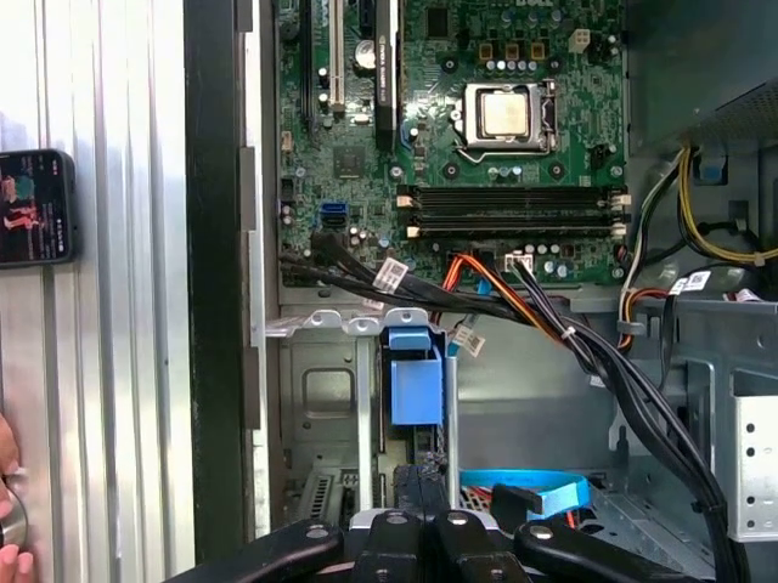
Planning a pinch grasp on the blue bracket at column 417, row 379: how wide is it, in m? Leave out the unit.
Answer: 0.021
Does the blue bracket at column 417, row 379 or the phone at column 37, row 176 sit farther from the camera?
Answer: phone
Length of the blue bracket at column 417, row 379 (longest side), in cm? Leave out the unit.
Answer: 4.0
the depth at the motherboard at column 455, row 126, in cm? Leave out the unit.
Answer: 33.4
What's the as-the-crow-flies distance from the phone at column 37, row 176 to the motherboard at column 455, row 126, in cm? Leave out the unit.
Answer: 29.2
